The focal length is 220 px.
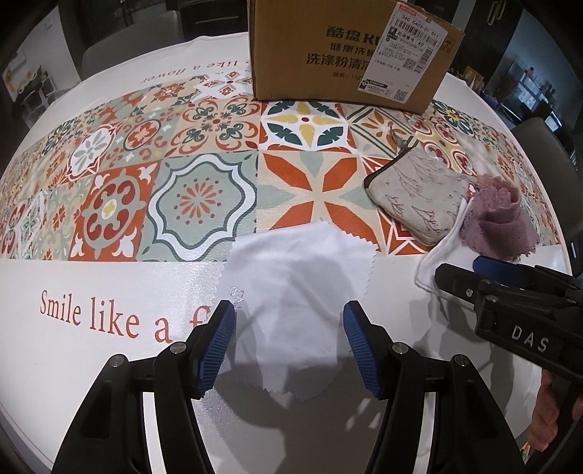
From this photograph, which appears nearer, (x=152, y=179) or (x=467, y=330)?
(x=467, y=330)

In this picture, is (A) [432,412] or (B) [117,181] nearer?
(A) [432,412]

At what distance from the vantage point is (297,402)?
0.110 m

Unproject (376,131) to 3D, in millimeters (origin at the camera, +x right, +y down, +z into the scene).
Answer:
(94, -124, 202)

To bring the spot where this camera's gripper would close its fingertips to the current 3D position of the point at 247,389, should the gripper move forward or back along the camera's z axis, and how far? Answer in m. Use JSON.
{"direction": "back", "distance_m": 0.019}

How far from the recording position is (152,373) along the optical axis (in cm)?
6.4

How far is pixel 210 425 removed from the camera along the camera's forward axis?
0.100 meters

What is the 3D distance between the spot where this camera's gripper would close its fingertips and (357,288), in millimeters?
46

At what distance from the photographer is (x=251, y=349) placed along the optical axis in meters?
0.121

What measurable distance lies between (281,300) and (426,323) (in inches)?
4.13

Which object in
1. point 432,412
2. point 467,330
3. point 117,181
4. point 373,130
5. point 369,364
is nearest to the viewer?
point 369,364

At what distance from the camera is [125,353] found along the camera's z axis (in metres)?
0.110

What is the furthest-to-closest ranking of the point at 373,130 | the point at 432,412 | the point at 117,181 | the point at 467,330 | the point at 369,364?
the point at 373,130, the point at 117,181, the point at 467,330, the point at 432,412, the point at 369,364

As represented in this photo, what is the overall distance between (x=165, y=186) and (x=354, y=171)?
0.517ft

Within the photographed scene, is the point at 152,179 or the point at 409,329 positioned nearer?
the point at 409,329

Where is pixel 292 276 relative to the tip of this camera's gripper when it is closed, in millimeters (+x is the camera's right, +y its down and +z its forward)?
(2, -17, 8)

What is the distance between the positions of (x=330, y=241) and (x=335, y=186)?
0.049 meters

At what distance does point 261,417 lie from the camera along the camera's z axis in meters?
0.105

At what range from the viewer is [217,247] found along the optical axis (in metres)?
0.143

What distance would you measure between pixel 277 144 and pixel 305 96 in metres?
0.084

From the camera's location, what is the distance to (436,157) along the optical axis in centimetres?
19.8

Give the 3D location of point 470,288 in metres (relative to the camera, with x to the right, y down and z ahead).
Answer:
(0.108, 0.024, 0.099)

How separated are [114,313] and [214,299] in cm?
8.1

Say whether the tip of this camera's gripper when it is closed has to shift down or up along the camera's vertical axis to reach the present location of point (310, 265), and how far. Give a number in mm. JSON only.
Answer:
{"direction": "up", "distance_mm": 23}

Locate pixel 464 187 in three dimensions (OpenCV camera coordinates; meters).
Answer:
(0.153, -0.053, 0.145)

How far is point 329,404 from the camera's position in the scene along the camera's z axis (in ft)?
0.362

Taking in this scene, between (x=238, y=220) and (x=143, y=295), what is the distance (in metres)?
0.086
